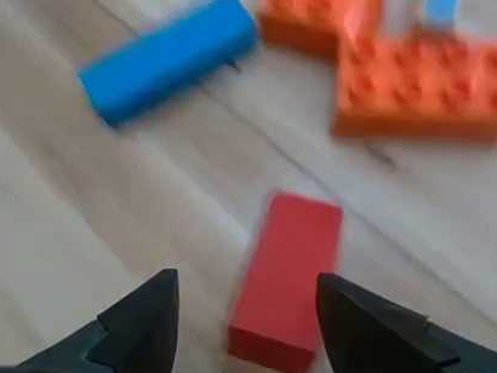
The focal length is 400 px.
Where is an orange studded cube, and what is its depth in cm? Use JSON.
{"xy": [424, 89], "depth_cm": 14.4}
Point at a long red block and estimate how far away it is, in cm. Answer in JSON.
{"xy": [274, 334], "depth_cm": 12.1}
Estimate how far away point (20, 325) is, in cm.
16.3
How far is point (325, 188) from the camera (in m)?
0.160
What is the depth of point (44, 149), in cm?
18.5
